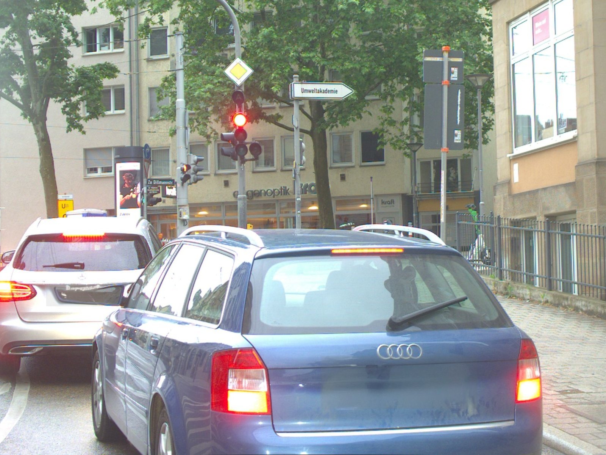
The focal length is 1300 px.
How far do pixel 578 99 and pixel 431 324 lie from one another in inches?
664

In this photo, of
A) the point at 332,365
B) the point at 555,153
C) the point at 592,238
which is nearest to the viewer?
the point at 332,365

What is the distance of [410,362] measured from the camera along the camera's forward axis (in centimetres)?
544

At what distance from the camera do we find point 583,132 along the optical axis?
19.5m

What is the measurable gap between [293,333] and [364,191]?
52.4 meters

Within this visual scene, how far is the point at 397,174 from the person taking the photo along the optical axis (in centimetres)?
5724

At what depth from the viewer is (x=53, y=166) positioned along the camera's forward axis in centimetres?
5296

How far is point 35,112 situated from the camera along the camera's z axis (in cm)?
5346

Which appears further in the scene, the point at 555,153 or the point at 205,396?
the point at 555,153

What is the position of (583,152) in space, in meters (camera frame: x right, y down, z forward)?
(4.04, -1.07, 18.70)

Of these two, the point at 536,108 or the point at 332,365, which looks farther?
the point at 536,108

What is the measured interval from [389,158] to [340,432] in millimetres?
58066

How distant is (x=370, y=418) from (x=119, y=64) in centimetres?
5080

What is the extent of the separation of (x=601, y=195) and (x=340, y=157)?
40391 millimetres

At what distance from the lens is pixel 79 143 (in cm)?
6457

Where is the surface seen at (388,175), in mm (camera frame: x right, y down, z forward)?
(3802, -2267, 57407)

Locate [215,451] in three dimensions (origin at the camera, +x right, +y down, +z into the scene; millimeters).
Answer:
(-371, 948, 5538)

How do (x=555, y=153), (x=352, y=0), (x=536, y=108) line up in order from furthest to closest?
(x=352, y=0) → (x=536, y=108) → (x=555, y=153)

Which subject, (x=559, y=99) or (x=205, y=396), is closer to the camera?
(x=205, y=396)

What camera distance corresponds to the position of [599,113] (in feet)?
59.3

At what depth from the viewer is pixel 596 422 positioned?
913cm

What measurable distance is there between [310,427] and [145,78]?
59078 mm

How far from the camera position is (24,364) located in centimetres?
1197
